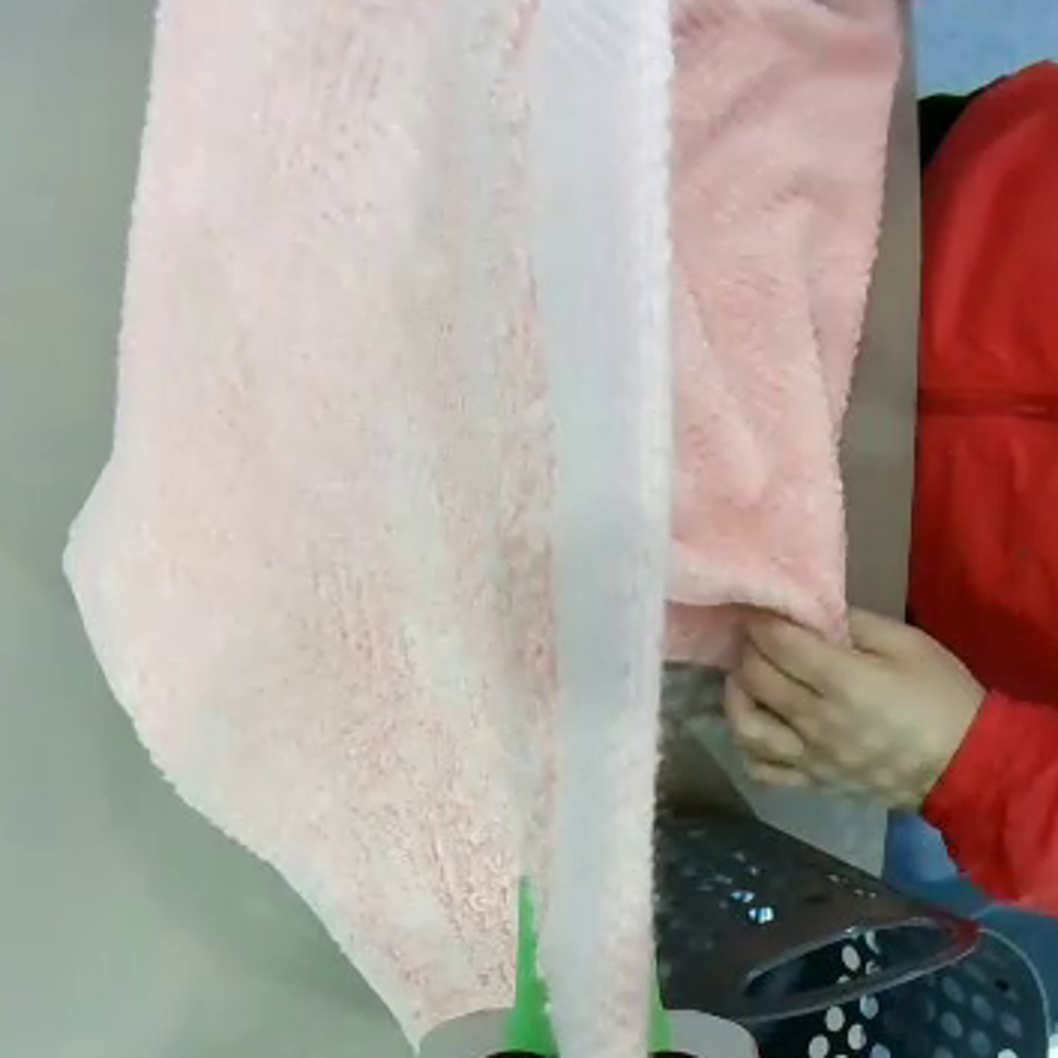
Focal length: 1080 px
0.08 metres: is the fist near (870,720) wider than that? yes
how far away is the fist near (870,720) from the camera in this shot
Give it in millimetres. 464 millimetres
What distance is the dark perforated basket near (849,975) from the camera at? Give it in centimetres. 39.2 centimetres
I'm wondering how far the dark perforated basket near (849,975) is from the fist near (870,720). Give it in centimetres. 12.2 centimetres
